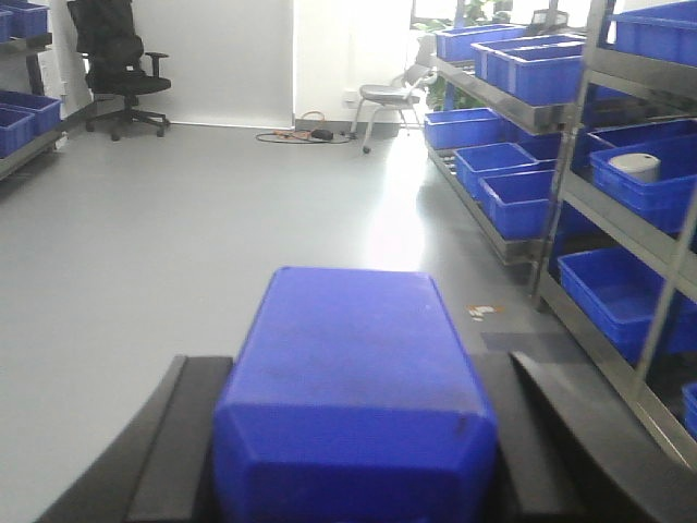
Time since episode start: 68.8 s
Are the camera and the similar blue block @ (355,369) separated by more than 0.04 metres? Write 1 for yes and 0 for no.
1
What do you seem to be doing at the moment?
I seem to be holding a blue object in my gripper, perhaps to carry it somewhere.
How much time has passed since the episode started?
68.8 seconds
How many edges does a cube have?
A cube has 12 edges.
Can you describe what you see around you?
I'm looking across a bright room with a smooth grey floor and metal shelves along the sides holding many blue bins. At the far end there are two chairs near a white wall, with some cable on the floor between them. Close to me, a blue block-like object sits between dark gripper fingers.
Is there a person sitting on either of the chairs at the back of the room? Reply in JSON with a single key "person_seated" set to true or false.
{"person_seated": false}
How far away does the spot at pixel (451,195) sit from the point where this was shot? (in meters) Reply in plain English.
Maybe 3.12 metres.
